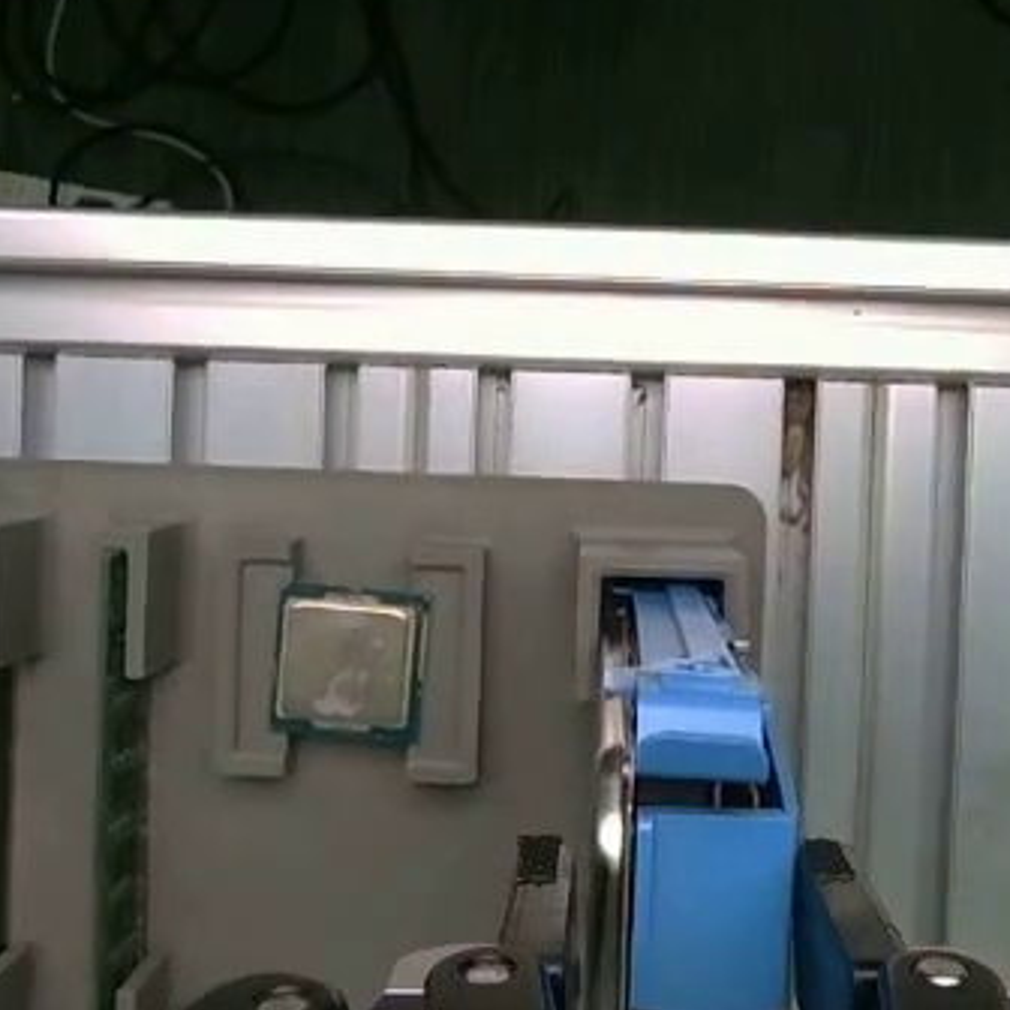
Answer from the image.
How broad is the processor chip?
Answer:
Approximately 3.7 centimetres
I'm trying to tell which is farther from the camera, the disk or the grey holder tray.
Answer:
The grey holder tray
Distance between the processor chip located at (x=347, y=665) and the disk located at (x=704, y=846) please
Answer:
Approximately 16.3 centimetres
